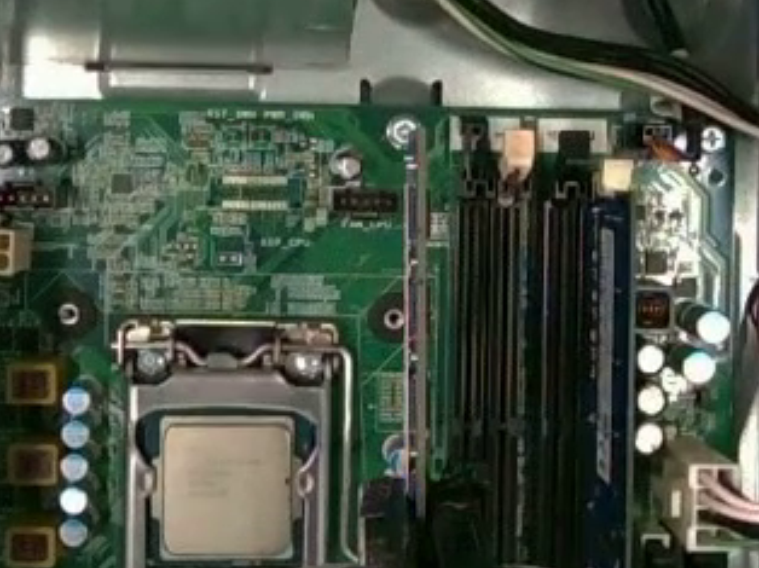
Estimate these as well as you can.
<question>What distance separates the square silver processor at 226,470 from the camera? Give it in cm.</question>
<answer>21.7 centimetres</answer>
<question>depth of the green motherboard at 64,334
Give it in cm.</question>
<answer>22.2 centimetres</answer>
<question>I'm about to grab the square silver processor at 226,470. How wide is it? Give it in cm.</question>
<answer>3.0 centimetres</answer>
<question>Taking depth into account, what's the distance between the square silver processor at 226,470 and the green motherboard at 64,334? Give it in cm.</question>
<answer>4.9 centimetres</answer>
